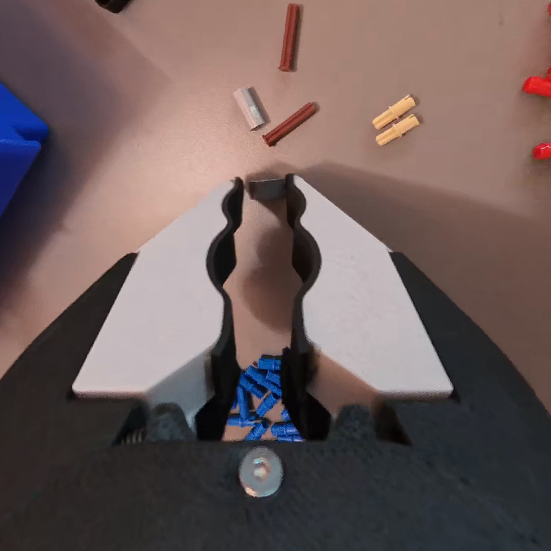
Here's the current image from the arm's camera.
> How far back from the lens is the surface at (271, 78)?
0.136m.
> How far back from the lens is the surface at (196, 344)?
0.073m.
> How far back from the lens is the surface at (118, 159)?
0.161m.
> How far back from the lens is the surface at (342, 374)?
0.070m.
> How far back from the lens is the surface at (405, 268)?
0.091m.
